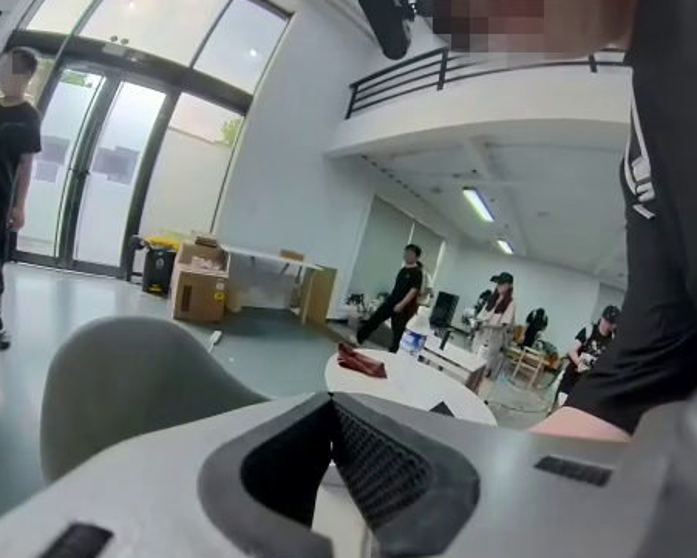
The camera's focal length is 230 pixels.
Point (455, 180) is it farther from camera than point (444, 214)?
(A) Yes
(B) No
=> B
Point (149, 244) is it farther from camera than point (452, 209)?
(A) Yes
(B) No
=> B
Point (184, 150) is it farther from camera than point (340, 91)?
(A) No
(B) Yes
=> A
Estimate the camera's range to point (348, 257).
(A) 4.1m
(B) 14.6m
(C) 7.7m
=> A
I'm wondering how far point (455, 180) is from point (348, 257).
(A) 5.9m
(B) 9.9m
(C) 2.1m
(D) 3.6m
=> C
